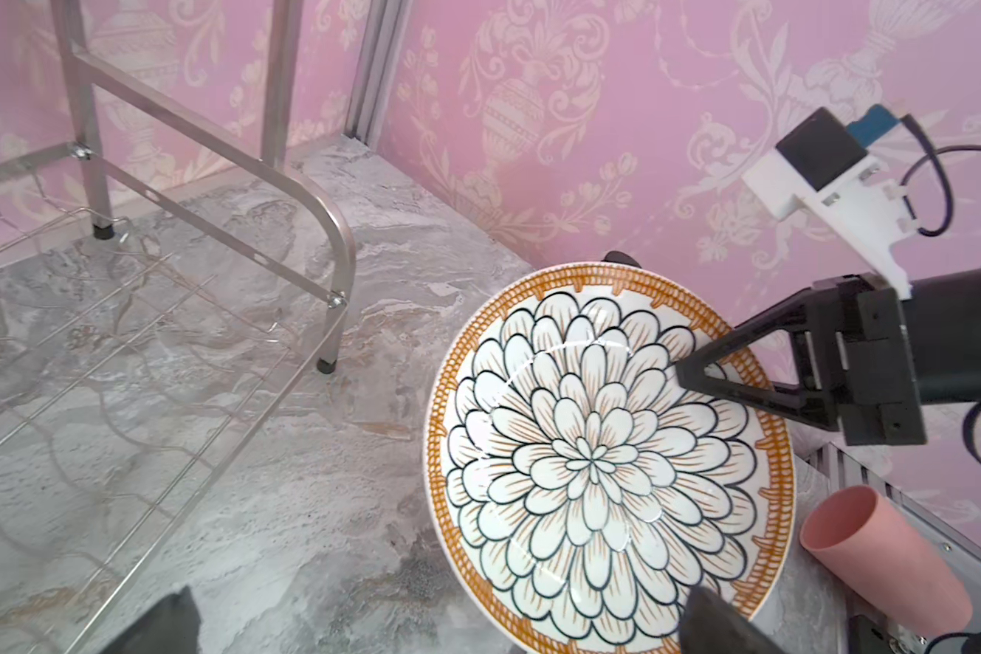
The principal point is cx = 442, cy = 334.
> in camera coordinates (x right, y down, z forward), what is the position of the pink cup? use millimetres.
(358, 165, 422)
